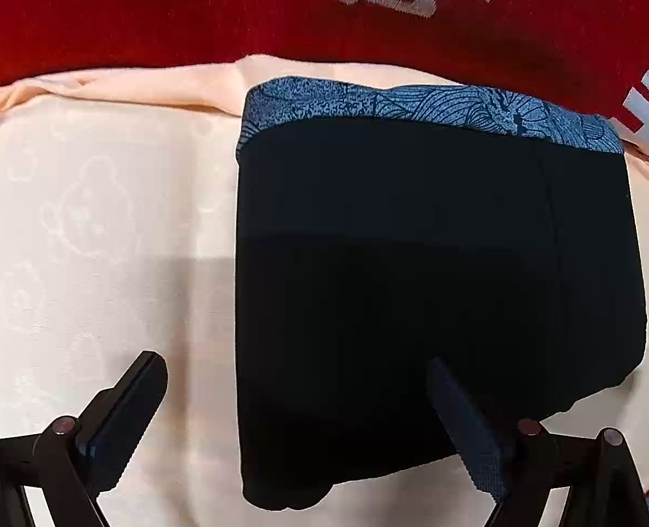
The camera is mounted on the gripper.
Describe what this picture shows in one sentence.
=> A folded black fabric item with a patterned blue band lies on a pale cloth, with red fabric behind it and black gripper fingers at the bottom.
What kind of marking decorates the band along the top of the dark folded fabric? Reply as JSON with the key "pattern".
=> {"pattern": "floral line design"}
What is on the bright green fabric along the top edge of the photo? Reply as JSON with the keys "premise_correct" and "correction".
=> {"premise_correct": false, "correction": "The fabric along the top edge is red, not green, and it has some pale markings near the edge of the view."}
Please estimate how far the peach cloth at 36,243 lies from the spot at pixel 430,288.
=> approx. 0.256 meters
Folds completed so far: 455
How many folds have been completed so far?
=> So far, 455 folds have been completed.
